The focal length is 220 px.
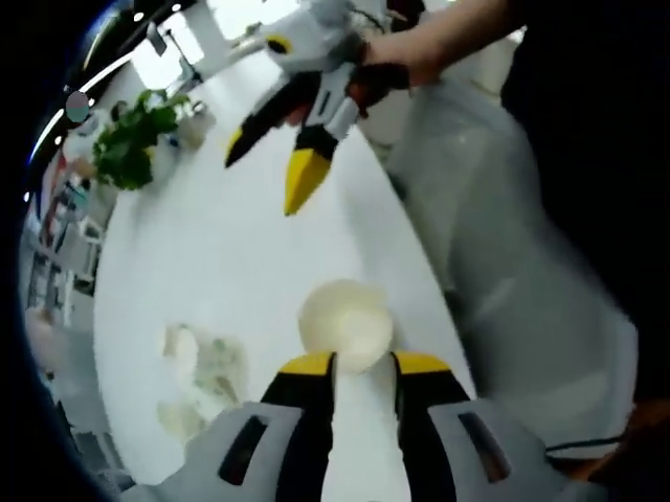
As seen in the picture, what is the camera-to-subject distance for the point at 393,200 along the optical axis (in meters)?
0.300

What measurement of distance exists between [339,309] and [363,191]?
200 millimetres

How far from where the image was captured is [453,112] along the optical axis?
0.634ft

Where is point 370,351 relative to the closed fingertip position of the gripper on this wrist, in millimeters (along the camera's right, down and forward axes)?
(11, 19, 28)

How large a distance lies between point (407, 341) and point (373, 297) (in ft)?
0.343

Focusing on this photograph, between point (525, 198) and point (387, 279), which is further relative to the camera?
point (387, 279)

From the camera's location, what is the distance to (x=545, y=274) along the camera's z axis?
0.487 ft

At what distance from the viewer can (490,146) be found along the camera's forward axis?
17.5cm

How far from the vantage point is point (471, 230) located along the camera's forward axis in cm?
23.4

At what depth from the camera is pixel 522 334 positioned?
0.171 meters

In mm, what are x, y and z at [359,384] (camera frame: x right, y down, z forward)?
(1, 144, 223)

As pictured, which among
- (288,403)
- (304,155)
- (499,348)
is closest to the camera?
(288,403)

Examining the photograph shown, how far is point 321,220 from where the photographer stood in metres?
0.307

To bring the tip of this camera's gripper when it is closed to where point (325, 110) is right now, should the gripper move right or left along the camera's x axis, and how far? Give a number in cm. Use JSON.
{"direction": "left", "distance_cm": 2.2}

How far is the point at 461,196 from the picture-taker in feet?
0.767

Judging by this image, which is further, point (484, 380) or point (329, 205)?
point (329, 205)

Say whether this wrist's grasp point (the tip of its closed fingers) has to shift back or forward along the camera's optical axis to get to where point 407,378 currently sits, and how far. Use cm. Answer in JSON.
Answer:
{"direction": "back", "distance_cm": 4.1}

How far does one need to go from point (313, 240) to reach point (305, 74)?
0.207m

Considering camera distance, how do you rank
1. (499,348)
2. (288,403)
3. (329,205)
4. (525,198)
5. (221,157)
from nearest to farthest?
(288,403), (525,198), (499,348), (329,205), (221,157)

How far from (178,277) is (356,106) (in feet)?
1.359

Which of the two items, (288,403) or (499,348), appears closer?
(288,403)

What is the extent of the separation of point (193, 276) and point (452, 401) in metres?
0.411

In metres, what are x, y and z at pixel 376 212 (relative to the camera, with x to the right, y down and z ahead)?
(0.024, -0.059, 0.297)

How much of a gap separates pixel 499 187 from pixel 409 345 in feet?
0.638

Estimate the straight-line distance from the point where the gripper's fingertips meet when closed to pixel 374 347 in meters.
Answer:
0.035

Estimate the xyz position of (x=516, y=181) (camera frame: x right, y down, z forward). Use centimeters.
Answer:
(14.9, -7.1, 16.3)

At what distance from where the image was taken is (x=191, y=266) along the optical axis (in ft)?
1.058
